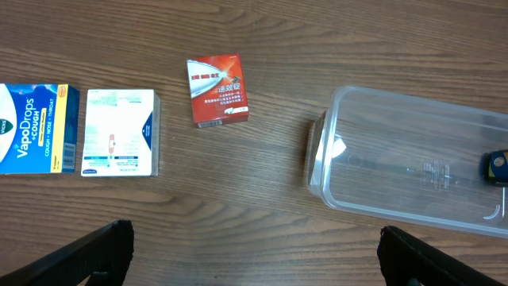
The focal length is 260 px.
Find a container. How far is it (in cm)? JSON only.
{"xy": [399, 146], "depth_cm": 37.5}
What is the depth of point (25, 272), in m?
0.057
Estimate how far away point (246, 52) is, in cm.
37.6
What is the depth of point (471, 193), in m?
0.374
